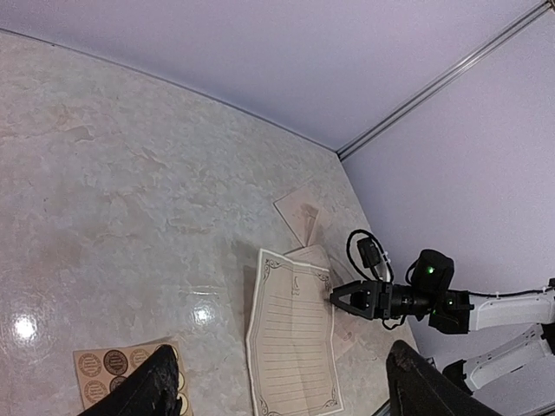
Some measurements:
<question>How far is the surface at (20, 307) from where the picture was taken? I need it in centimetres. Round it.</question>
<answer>Maybe 21 cm.</answer>
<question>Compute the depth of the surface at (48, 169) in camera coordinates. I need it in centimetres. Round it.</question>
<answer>30 cm from the camera.</answer>
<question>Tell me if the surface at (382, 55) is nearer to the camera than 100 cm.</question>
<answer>Yes.</answer>
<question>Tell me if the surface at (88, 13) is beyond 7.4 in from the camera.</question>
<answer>Yes.</answer>
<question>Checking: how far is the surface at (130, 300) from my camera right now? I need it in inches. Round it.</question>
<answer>Roughly 12 in.</answer>
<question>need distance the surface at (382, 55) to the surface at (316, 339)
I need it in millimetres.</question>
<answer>Looks like 677 mm.</answer>
